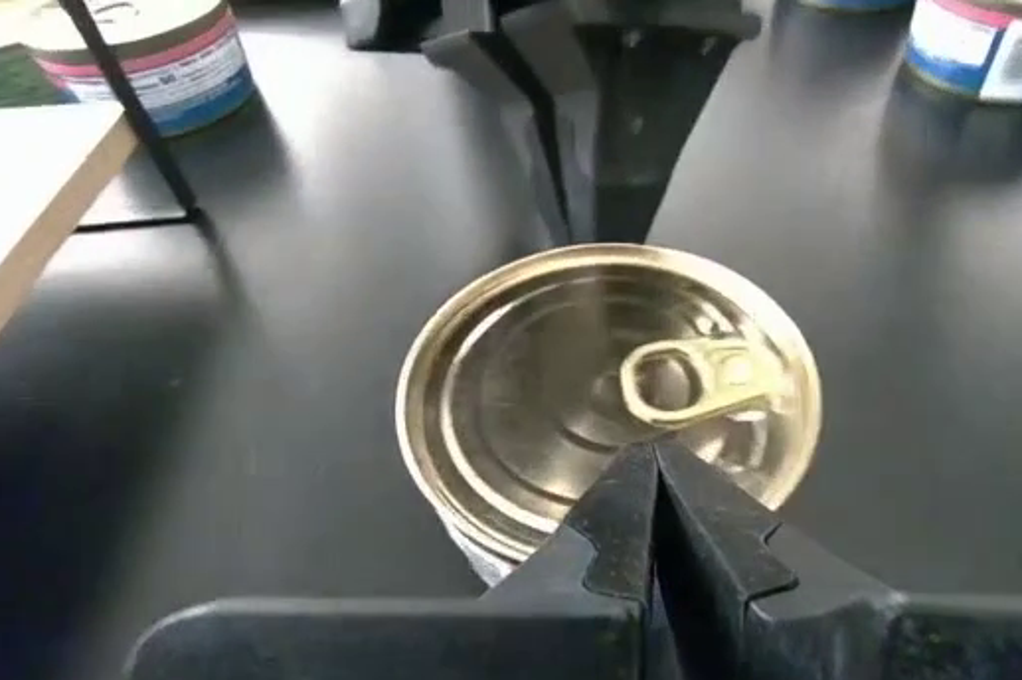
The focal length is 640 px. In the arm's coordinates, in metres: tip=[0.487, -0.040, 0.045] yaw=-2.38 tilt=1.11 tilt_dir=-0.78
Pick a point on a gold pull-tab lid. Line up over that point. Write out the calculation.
Gold pull-tab lid: pixel (734, 364)
Going straight down, the gripper lands at: (657, 598)
Gap right in the picture ≈ 0.017 m
Gap up in the picture ≈ 0.028 m
Picture right, in the arm's axes = (cos(yaw), sin(yaw)) = (cos(-2.38), sin(-2.38)) = (-0.724, -0.690)
Picture up, in the arm's axes = (-sin(yaw), cos(yaw)) = (0.690, -0.724)
Move = gap right × picture right + gap up × picture up = 0.017 × (-0.724, -0.690) + 0.028 × (0.690, -0.724) = (0.007, -0.032) m
Goal = tip + move = (0.487, -0.040) + (0.007, -0.032) = (0.494, -0.072) m
Length of the move = √(0.007² + (-0.032)²) = 0.033 m
Lined up to begin with (within 0.02 m)? 0.033 ≥ 0.02, so no
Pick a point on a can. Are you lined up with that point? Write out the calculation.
Can: pixel (605, 346)
Going straight down, the gripper lands at: (657, 598)
Gap right in the picture ≈ -0.009 m
Gap up in the picture ≈ 0.034 m
Picture right, in the arm's axes = (cos(yaw), sin(yaw)) = (cos(-2.38), sin(-2.38)) = (-0.724, -0.690)
Picture up, in the arm's axes = (-sin(yaw), cos(yaw)) = (0.690, -0.724)
Move = gap right × picture right + gap up × picture up = -0.009 × (-0.724, -0.690) + 0.034 × (0.690, -0.724) = (0.030, -0.018) m
Goal = tip + move = (0.487, -0.040) + (0.030, -0.018) = (0.517, -0.058) m
Length of the move = √(0.030² + (-0.018)²) = 0.035 m
Lined up (within 0.02 m)? 0.035 ≥ 0.02, so no
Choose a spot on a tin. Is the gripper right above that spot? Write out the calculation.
Tin: pixel (1005, 52)
Going straight down, the gripper lands at: (657, 598)
Gap right in the picture ≈ 0.160 m
Gap up in the picture ≈ 0.220 m
Picture right, in the arm's axes = (cos(yaw), sin(yaw)) = (cos(-2.38), sin(-2.38)) = (-0.724, -0.690)
Picture up, in the arm's axes = (-sin(yaw), cos(yaw)) = (0.690, -0.724)
Move = gap right × picture right + gap up × picture up = 0.160 × (-0.724, -0.690) + 0.220 × (0.690, -0.724) = (0.036, -0.270) m
Goal = tip + move = (0.487, -0.040) + (0.036, -0.270) = (0.523, -0.310) m
Length of the move = √(0.036² + (-0.270)²) = 0.272 m
Lined up (within 0.02 m)? 0.272 ≥ 0.02, so no
